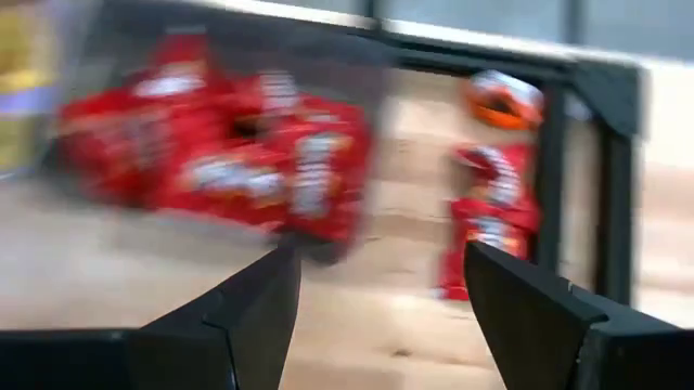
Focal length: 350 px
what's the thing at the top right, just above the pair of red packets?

It's a small orange packet with some white on it.

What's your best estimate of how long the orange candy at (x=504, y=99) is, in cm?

6.3

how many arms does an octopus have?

An octopus has eight arms.

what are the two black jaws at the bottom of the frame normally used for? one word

Gripping

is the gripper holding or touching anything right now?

No, the jaws are open with nothing held between them.

